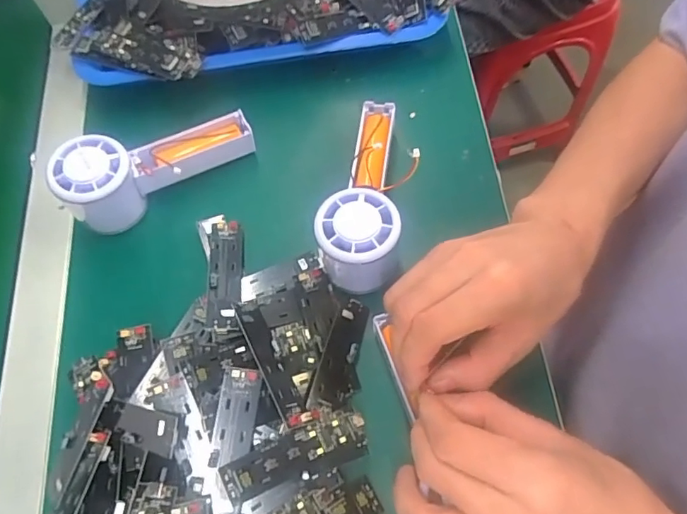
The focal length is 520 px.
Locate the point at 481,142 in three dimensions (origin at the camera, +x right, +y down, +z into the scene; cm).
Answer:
(11.6, -9.5, 43.2)

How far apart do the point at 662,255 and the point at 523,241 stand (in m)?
0.103

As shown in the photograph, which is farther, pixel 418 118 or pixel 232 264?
pixel 418 118

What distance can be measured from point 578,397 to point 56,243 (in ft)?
1.349

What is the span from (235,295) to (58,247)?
147 mm

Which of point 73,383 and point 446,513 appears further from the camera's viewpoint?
point 73,383

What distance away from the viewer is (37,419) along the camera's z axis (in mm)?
365

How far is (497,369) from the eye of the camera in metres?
0.297

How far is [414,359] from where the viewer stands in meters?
0.286

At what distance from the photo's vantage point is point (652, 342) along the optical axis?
1.056ft

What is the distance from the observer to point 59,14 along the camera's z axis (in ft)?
1.654

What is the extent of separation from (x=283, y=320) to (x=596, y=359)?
0.224 m

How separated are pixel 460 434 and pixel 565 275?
4.51 inches

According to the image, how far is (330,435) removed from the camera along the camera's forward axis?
1.067ft

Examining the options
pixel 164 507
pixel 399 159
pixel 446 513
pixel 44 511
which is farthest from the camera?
pixel 399 159

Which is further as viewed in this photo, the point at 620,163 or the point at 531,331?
the point at 620,163

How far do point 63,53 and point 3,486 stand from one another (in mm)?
361

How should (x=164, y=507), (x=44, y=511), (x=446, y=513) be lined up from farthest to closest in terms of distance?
(x=44, y=511), (x=164, y=507), (x=446, y=513)

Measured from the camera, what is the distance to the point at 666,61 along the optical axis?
375mm

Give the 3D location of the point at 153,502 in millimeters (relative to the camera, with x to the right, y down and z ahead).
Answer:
(-107, 138, 290)

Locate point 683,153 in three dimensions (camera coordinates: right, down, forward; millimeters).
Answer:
(217, -66, 331)

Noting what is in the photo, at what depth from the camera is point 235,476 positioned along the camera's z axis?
302 mm

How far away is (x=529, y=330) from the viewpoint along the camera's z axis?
0.975ft
